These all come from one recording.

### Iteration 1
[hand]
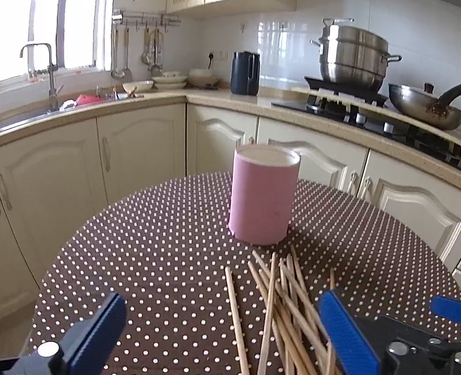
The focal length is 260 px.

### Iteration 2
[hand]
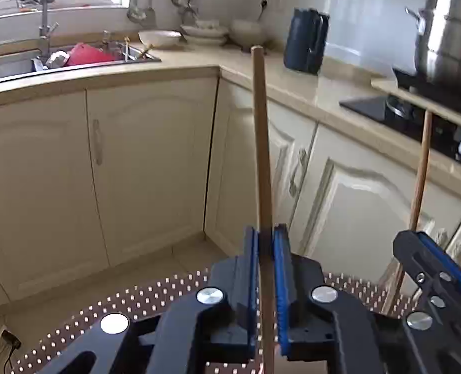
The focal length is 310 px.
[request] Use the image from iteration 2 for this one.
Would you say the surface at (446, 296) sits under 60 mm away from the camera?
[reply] no
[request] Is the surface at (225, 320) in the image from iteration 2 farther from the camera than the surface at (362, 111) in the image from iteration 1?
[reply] no

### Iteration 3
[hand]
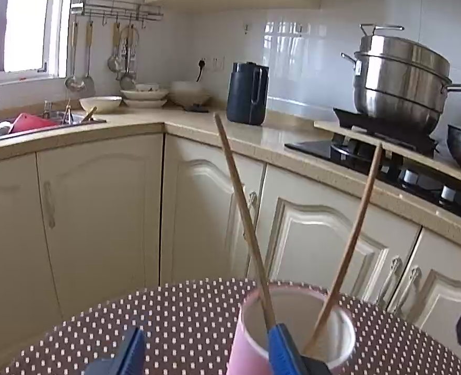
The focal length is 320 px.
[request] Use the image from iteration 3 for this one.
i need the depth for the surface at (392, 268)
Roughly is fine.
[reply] 628 mm
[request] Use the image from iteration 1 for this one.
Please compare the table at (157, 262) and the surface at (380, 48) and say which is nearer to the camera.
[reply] the table at (157, 262)
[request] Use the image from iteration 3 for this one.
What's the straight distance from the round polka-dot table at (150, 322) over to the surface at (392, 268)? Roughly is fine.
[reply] 542 mm
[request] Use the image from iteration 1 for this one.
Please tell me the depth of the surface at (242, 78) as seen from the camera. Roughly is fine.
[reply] 1215 mm
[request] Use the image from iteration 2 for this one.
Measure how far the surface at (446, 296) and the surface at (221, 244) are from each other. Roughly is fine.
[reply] 1178 mm
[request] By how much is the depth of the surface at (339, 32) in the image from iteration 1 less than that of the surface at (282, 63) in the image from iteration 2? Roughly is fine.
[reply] 336 mm
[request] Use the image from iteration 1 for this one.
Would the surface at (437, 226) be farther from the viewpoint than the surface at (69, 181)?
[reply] no
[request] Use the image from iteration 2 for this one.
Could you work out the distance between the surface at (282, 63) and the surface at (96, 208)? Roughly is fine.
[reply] 865 mm
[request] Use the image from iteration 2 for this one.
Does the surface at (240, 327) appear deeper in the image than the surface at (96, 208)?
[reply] no
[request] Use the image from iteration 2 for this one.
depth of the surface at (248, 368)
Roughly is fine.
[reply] 264 mm
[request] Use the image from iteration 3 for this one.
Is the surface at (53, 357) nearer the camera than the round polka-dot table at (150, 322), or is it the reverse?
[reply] the surface at (53, 357)
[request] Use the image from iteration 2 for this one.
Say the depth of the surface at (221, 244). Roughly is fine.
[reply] 1262 mm
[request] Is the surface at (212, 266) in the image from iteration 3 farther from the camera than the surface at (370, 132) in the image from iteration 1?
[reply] yes
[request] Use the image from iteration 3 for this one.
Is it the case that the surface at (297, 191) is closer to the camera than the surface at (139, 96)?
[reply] yes
